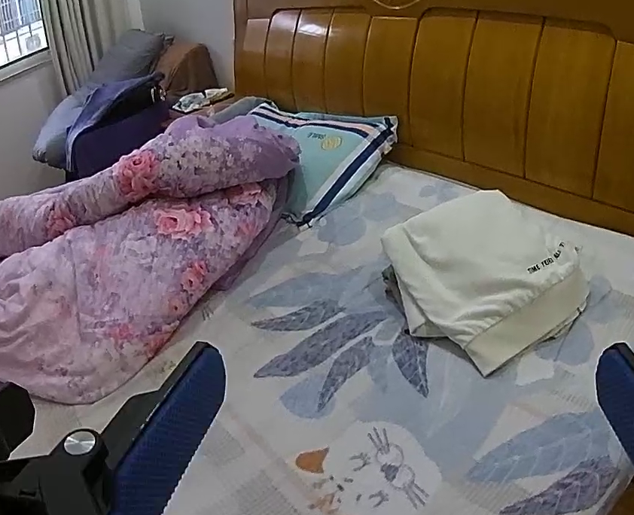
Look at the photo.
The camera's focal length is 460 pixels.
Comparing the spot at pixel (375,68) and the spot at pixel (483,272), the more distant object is the spot at pixel (375,68).
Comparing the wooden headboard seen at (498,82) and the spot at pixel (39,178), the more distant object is the spot at pixel (39,178).
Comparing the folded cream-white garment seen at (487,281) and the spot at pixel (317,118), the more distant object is the spot at pixel (317,118).
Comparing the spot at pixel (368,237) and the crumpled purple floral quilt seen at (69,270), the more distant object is the spot at pixel (368,237).
